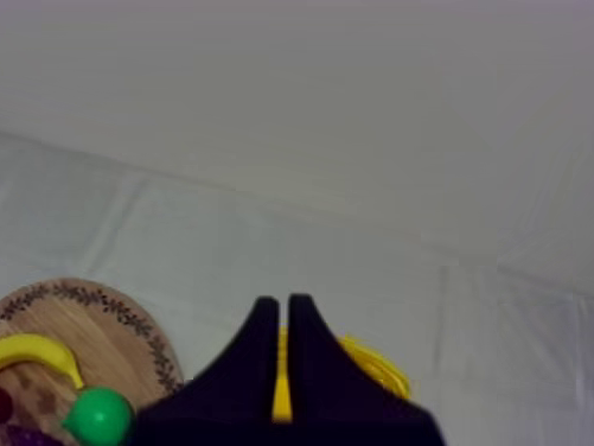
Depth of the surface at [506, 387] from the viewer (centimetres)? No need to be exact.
It's 53 centimetres away.
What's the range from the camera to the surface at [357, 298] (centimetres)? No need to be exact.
Estimated at 58 centimetres.
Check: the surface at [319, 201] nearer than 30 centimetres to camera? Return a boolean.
False
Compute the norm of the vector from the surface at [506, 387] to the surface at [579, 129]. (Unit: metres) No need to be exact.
It's about 0.34 metres.
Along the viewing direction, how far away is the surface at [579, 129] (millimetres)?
The surface at [579, 129] sits about 474 millimetres away.
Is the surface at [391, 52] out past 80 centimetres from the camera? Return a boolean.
False
